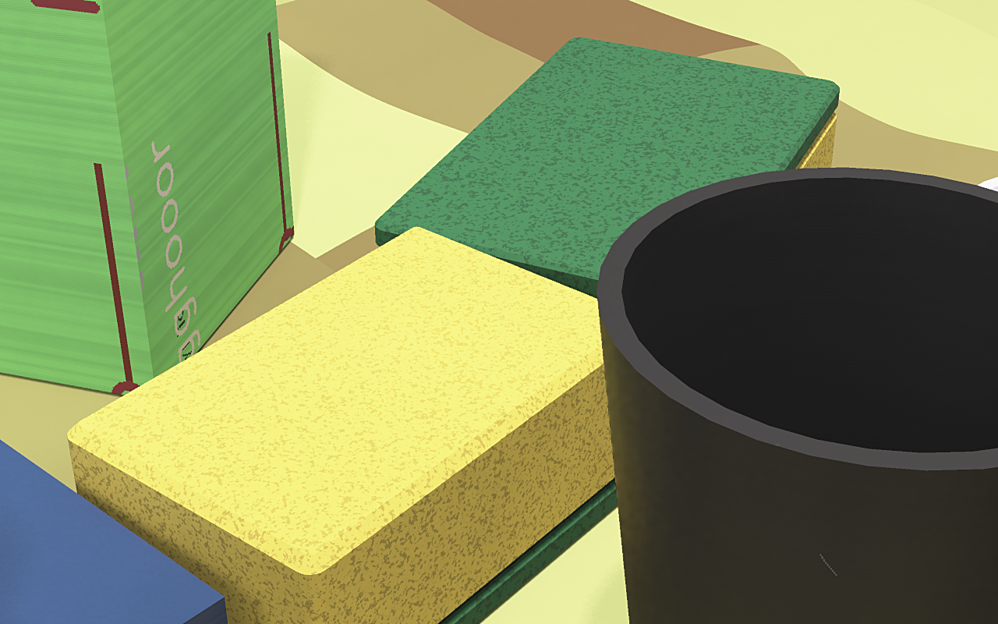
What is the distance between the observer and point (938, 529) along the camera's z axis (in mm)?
179

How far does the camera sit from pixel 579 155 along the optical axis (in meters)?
0.363

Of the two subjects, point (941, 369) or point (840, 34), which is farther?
point (840, 34)

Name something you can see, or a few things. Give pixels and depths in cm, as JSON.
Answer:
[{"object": "sponge", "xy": [370, 443], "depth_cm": 26.9}]

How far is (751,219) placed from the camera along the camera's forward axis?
228 mm

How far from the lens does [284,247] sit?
1.306 ft

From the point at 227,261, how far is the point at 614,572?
119 millimetres

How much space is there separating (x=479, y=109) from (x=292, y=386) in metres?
0.193

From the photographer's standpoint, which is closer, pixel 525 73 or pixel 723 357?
pixel 723 357

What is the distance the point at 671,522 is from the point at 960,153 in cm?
26.9

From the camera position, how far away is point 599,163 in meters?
0.359

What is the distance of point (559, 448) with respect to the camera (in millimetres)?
290

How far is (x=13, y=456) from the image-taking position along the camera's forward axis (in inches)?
11.07

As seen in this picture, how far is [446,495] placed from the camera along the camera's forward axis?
266 millimetres

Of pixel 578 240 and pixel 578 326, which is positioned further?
pixel 578 240

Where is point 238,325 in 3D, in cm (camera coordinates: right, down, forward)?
(-5.7, 0.3, 36.9)

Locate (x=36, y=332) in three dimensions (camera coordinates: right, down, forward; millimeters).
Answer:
(-94, 4, 344)

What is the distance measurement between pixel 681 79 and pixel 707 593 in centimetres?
21.7
